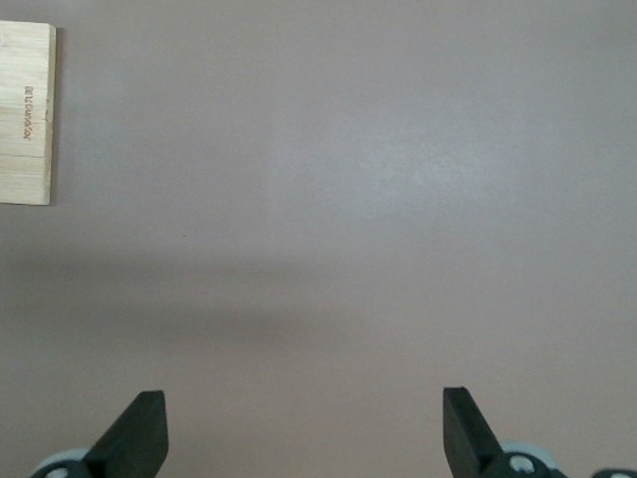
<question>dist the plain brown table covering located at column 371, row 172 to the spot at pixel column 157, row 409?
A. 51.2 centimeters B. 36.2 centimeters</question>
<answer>A</answer>
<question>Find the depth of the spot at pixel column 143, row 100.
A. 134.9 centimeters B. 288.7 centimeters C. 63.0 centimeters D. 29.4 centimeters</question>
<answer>C</answer>
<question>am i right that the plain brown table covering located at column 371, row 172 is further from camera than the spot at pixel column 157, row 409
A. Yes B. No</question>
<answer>A</answer>
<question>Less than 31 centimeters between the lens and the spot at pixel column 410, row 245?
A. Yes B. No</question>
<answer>B</answer>
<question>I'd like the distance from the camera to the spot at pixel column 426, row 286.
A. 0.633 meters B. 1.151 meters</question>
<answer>A</answer>
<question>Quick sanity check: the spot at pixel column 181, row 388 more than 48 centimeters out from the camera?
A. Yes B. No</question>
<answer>A</answer>
